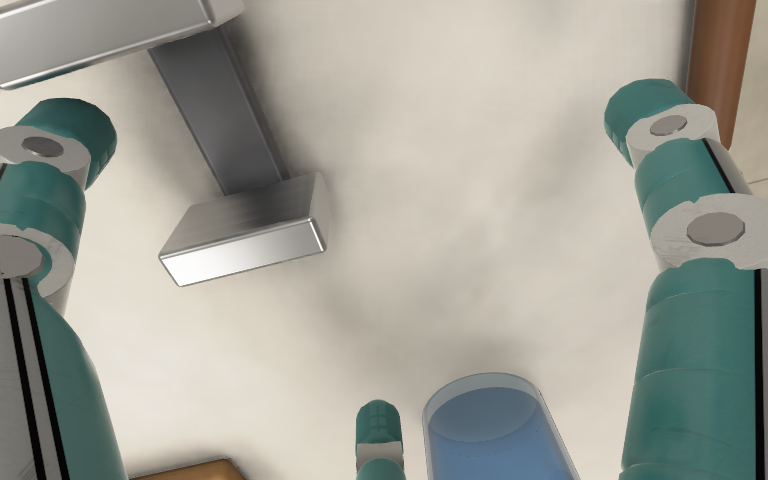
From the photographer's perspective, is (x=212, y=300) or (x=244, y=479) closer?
(x=212, y=300)

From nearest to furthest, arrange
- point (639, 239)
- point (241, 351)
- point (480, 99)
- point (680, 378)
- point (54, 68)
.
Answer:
1. point (680, 378)
2. point (54, 68)
3. point (480, 99)
4. point (639, 239)
5. point (241, 351)

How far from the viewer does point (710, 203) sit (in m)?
0.071

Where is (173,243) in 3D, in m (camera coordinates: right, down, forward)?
(-0.064, 0.001, 0.133)

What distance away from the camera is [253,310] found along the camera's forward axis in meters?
0.196

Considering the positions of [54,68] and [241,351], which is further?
[241,351]

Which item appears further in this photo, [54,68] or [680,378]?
[54,68]

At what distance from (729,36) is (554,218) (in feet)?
0.255

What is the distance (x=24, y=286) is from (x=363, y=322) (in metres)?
0.151

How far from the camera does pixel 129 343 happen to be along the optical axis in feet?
0.666

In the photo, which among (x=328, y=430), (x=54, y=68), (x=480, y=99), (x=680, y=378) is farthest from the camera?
(x=328, y=430)

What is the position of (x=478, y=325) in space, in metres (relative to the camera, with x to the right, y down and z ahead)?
(0.045, 0.041, 0.208)

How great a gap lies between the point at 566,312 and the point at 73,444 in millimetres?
199

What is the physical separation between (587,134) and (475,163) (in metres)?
0.041

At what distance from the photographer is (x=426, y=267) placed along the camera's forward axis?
0.187 meters

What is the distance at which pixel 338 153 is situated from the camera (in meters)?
0.156

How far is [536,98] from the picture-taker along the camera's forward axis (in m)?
0.149

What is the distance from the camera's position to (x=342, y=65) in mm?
140

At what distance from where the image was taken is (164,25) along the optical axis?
0.086 meters

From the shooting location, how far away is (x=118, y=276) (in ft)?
0.595

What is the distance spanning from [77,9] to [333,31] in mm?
70

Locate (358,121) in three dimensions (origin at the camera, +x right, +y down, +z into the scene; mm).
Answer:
(-9, -41, 150)
